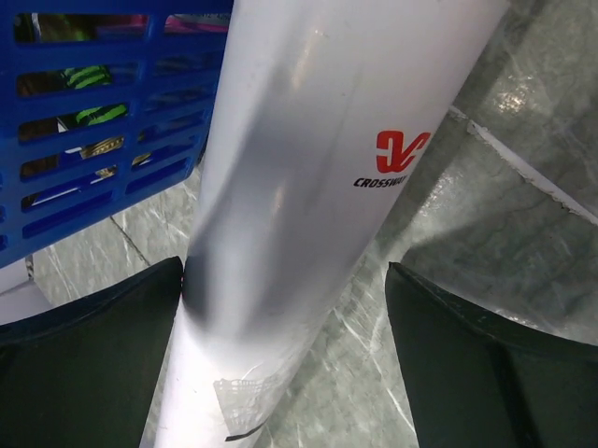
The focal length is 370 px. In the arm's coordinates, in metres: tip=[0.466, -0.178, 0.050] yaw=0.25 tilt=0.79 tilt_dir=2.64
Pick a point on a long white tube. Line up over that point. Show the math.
Long white tube: at (299, 159)
Going straight down, the gripper lands at: (283, 269)
Gap right in the picture: about 0.028 m
Gap up in the picture: about 0.053 m
Picture right, in the arm's axes = (cos(yaw), sin(yaw)) = (cos(0.25), sin(0.25)) = (0.969, 0.247)
Picture up, in the arm's axes = (-sin(yaw), cos(yaw)) = (-0.247, 0.969)
Move = gap right * picture right + gap up * picture up = 0.028 * (0.969, 0.247) + 0.053 * (-0.247, 0.969) = (0.014, 0.058) m
Target = tip + move = (0.466, -0.178) + (0.014, 0.058) = (0.480, -0.120) m
Length of the move = sqrt(0.014^2 + 0.058^2) = 0.060 m
Already lined up (within 0.02 m)? 0.060 >= 0.02, so no
